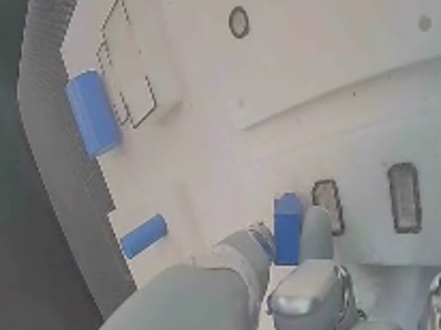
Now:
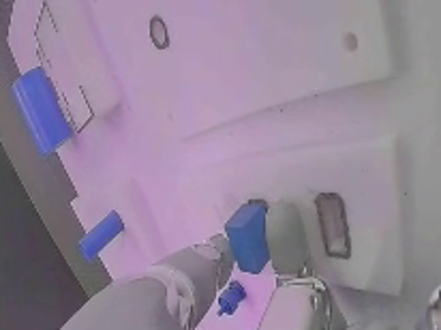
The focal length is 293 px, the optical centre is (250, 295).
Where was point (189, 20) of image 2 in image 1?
[272, 8]
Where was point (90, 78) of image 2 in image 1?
[156, 70]
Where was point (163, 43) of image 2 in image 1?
[242, 33]
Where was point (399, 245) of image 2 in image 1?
out of view
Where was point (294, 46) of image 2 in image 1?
[374, 28]
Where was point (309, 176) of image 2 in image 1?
[381, 151]
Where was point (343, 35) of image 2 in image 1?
[419, 16]
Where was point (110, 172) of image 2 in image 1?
[157, 177]
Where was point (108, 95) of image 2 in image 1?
[171, 91]
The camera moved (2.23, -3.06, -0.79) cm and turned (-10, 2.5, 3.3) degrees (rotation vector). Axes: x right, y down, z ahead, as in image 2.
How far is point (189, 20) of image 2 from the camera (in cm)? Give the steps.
Match in image 1: (272, 8)
Lens distortion: too large to triangulate
Depth by eye ≈ 9.2 cm
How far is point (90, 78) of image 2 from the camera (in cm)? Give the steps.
Match in image 1: (156, 70)
Lens distortion: too large to triangulate
Depth by eye ≈ 13.9 cm
